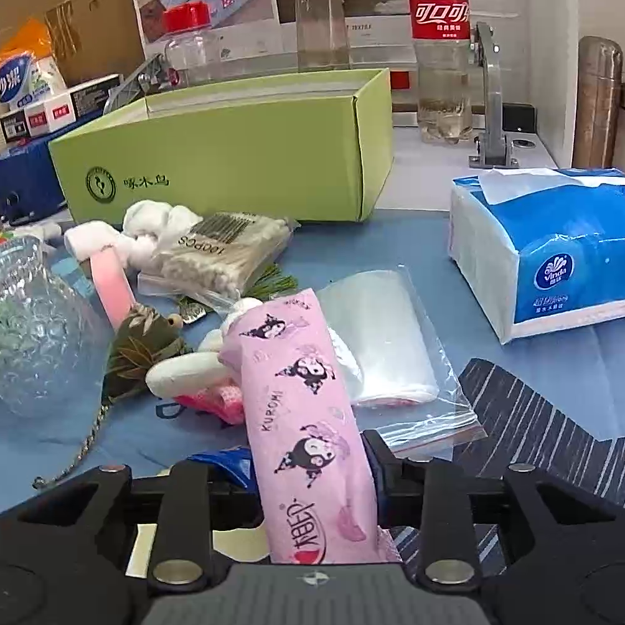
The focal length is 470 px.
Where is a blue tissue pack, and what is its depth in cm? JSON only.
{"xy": [553, 249], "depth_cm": 19.2}
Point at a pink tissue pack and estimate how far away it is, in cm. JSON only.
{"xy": [310, 463], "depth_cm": 10.2}
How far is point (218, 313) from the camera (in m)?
0.271
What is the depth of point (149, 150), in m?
0.322
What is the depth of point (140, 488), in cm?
8.8
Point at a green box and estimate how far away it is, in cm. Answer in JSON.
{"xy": [300, 145], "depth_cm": 29.0}
